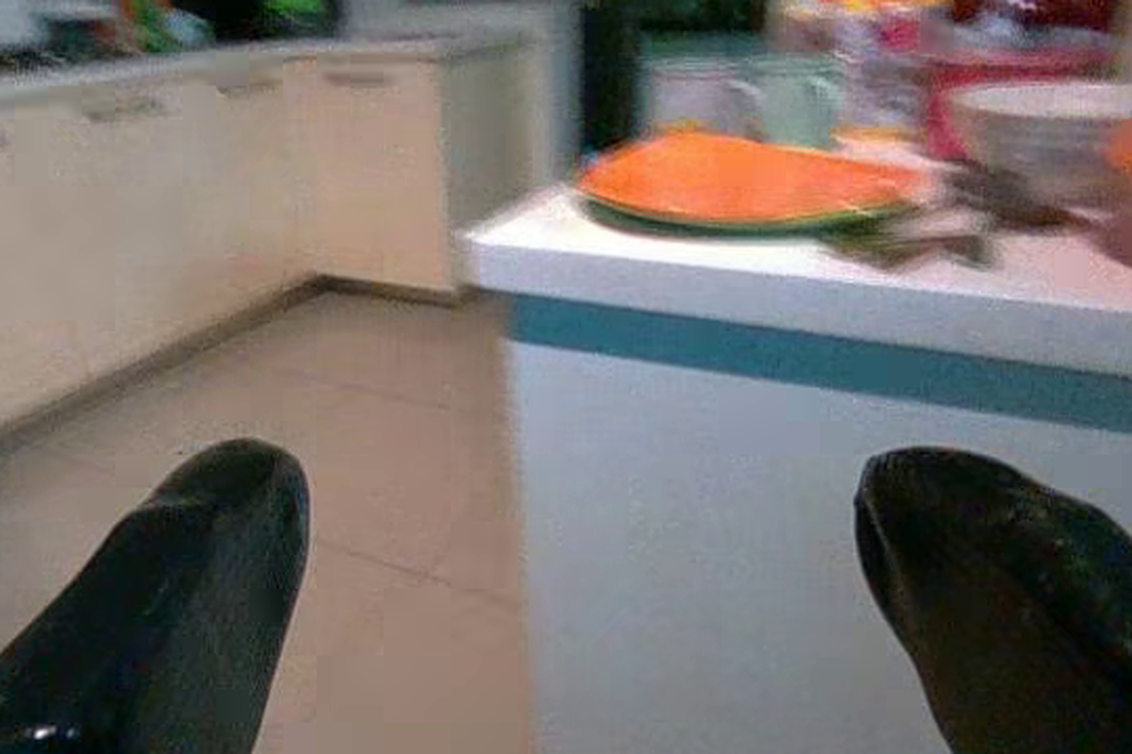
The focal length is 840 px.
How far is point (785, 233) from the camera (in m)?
0.531
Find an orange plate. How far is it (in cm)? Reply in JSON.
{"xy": [627, 179], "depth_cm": 62.5}
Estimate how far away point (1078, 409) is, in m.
0.453
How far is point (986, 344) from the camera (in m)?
0.446
